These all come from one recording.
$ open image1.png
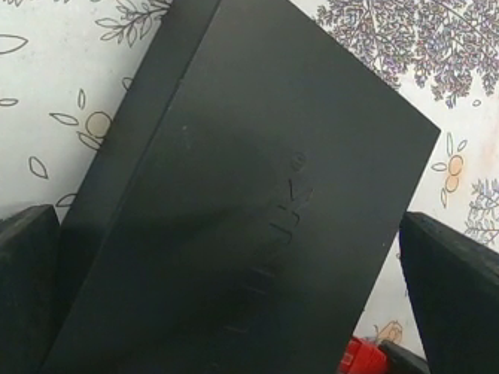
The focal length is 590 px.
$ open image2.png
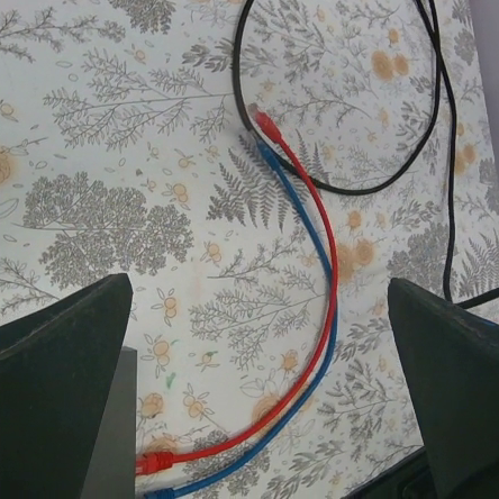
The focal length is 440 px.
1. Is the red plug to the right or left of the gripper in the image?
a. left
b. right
a.
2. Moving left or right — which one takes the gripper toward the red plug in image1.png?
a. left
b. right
b.
